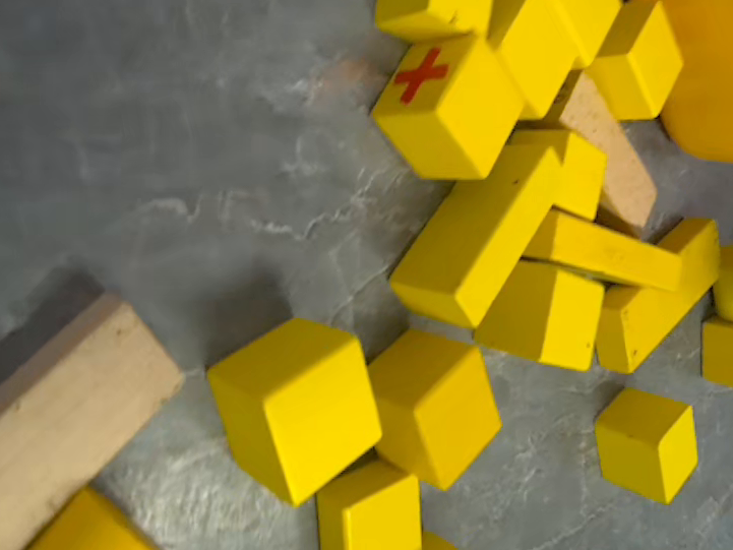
Prompt: Tell me the distance from the viewpoint to pixel (275,282). Answer in a sentence.
Response: The camera sees pixel (275,282) at a depth of 19.3 centimetres.

Prompt: Give me the range from the camera to pixel (398,283). Answer in a sentence.
Response: Pixel (398,283) lies at roughly 21.5 centimetres from the camera.

Prompt: Can you tell if pixel (614,328) is closer to the camera than pixel (369,402)? (Y/N)
Response: N

